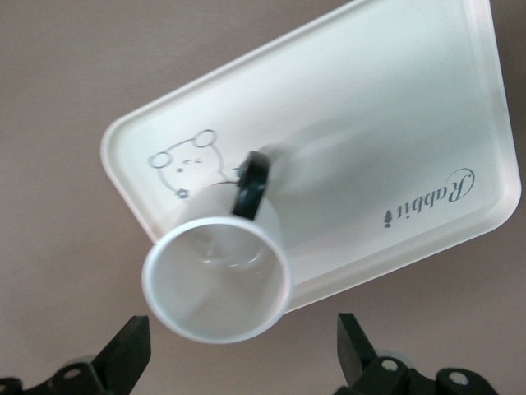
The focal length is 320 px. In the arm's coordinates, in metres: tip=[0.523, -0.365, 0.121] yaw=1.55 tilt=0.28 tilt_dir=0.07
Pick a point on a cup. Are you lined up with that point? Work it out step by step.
Cup: pixel (218, 281)
Going straight down, the gripper lands at: (249, 220)
Offset right in the picture ≈ -0.028 m
Offset up in the picture ≈ -0.047 m
Picture right, in the arm's axes = (cos(yaw), sin(yaw)) = (cos(1.55), sin(1.55)) = (0.021, 1.000)
Picture up, in the arm's axes = (-sin(yaw), cos(yaw)) = (-1.000, 0.021)
Move = offset right × picture right + offset up × picture up = -0.028 × (0.021, 1.000) + (-0.047) × (-1.000, 0.021) = (0.046, -0.029) m
Target = tip + move = (0.523, -0.365) + (0.046, -0.029) = (0.569, -0.394) m
Length of the move = √(0.046² + (-0.029)²) = 0.054 m
Lined up (within 0.02 m)? 0.054 ≥ 0.02, so no
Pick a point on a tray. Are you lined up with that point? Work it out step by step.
Tray: pixel (375, 107)
Going straight down, the gripper lands at: (249, 220)
Offset right in the picture ≈ 0.102 m
Offset up in the picture ≈ 0.095 m
Picture right, in the arm's axes = (cos(yaw), sin(yaw)) = (cos(1.55), sin(1.55)) = (0.021, 1.000)
Picture up, in the arm's axes = (-sin(yaw), cos(yaw)) = (-1.000, 0.021)
Move = offset right × picture right + offset up × picture up = 0.102 × (0.021, 1.000) + 0.095 × (-1.000, 0.021) = (-0.093, 0.104) m
Target = tip + move = (0.523, -0.365) + (-0.093, 0.104) = (0.430, -0.261) m
Length of the move = √((-0.093)² + 0.104²) = 0.140 m
Lined up (within 0.02 m)? 0.140 ≥ 0.02, so no
